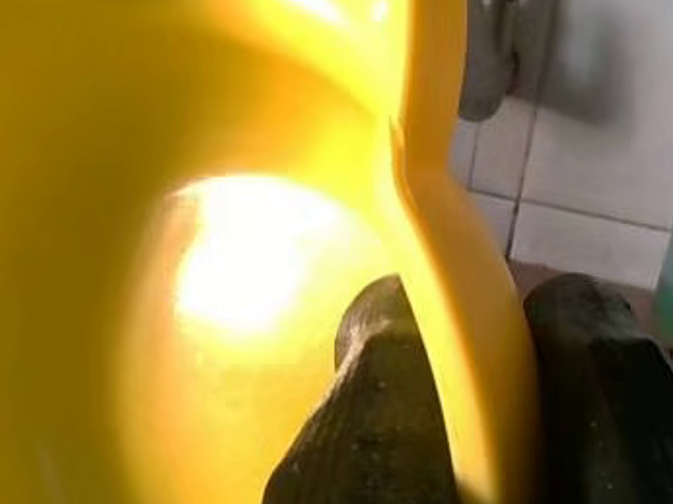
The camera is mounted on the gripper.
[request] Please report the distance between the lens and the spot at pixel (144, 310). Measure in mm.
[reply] It's roughly 138 mm from the lens.
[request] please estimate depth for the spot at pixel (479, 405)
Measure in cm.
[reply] Roughly 6.1 cm.
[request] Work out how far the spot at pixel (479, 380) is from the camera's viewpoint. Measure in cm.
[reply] It's roughly 6.2 cm from the lens.
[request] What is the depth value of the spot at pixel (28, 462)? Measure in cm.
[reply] The camera is 14.3 cm from the spot at pixel (28, 462).
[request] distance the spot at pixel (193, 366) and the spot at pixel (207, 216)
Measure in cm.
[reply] roughly 2.6 cm
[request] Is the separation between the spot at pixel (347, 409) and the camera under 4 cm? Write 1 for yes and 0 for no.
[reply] 0
